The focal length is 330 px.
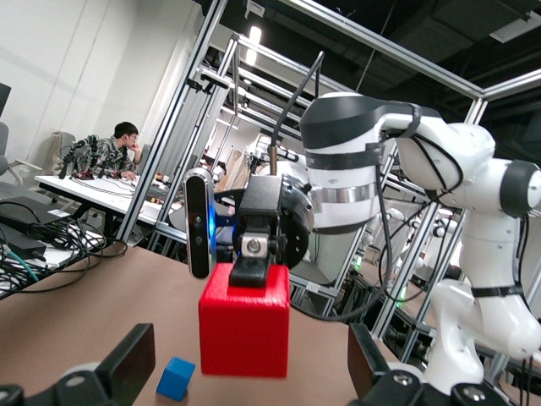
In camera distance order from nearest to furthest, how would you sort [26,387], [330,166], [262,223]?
[262,223] < [330,166] < [26,387]

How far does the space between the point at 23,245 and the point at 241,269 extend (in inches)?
35.04

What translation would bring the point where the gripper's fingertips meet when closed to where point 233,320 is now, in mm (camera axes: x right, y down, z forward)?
(-18, 18, 67)

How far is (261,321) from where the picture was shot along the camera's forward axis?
23.0 centimetres

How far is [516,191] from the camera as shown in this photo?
55.8 cm

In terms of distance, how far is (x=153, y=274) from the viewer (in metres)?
1.189

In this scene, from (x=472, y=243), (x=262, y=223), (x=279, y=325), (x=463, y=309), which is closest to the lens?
(x=279, y=325)

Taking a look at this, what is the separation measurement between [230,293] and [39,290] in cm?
78.0

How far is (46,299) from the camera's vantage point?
2.534ft

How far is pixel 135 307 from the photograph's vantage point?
35.55 inches

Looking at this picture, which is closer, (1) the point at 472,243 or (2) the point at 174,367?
(2) the point at 174,367

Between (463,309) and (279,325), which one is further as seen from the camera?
(463,309)

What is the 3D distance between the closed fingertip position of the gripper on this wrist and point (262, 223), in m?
0.137

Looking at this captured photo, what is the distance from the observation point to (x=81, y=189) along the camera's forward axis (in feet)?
7.163

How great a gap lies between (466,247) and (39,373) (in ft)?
2.825

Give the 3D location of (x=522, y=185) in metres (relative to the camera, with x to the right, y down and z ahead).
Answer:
(0.424, -0.036, 0.551)

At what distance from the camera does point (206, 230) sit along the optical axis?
0.318 m

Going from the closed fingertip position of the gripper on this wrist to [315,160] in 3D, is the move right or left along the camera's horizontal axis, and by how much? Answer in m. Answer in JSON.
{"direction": "right", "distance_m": 0.067}

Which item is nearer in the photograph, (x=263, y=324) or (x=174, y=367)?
(x=263, y=324)

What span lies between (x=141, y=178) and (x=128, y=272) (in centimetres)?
39.5

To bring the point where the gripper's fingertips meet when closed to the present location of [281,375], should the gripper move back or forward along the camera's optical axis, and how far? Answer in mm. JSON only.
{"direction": "forward", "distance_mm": 75}

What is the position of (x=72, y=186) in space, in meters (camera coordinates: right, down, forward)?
(-1.322, -0.133, 2.140)

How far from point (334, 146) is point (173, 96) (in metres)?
1.060

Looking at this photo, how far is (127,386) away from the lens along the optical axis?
12.4 centimetres

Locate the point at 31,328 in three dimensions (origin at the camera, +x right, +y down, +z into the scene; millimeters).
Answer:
(-485, 245, 652)

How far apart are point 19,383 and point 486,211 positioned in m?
0.867

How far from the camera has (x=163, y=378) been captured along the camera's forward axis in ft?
2.007
